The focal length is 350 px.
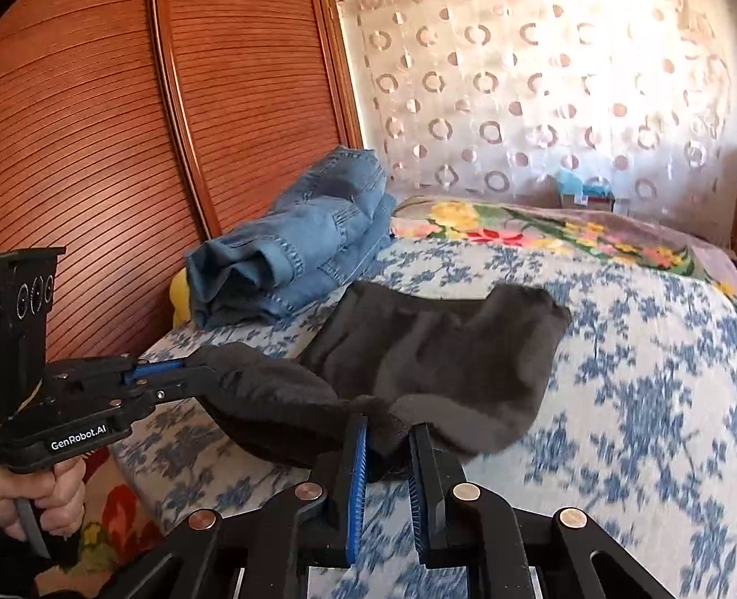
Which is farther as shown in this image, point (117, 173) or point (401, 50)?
point (401, 50)

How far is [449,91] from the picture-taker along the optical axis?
1.853m

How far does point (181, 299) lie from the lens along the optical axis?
75.4cm

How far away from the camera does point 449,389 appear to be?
0.797ft

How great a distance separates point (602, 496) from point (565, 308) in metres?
0.167

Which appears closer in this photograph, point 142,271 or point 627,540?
point 627,540

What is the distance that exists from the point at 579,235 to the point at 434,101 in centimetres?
137.0

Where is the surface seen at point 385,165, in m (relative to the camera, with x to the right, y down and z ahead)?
(0.111, -0.950, 2.366)

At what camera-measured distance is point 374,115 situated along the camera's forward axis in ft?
7.199

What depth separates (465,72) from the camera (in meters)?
1.731

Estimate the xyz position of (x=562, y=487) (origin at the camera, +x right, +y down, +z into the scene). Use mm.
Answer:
(118, 112, 167)

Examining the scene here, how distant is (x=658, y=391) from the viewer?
20.1 centimetres

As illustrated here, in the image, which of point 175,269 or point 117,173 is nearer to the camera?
point 117,173

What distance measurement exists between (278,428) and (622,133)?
2173mm

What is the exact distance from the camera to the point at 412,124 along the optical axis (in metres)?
2.101

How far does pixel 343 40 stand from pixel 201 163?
5.654ft

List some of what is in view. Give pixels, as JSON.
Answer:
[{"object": "wooden wardrobe", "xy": [78, 149]}]

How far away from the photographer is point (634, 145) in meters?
1.407
